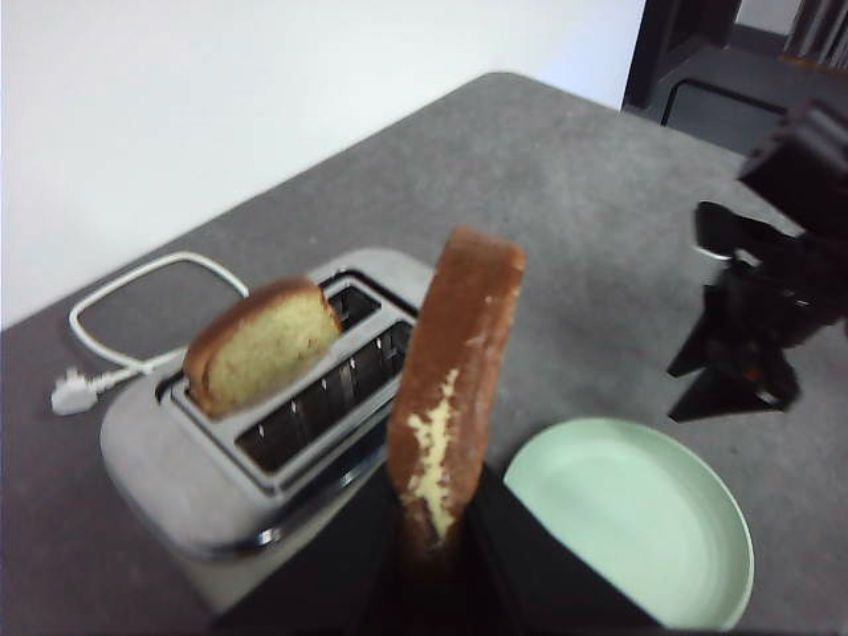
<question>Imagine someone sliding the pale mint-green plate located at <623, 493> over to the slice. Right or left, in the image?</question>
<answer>Left.</answer>
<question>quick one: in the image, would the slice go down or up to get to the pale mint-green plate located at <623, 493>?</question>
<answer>Down.</answer>
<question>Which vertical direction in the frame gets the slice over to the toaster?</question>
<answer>Down.</answer>
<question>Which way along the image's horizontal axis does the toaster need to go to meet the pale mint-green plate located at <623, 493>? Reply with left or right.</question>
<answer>Right.</answer>
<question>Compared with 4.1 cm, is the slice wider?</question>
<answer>Yes.</answer>
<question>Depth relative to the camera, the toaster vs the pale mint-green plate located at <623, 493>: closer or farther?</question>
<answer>Closer.</answer>
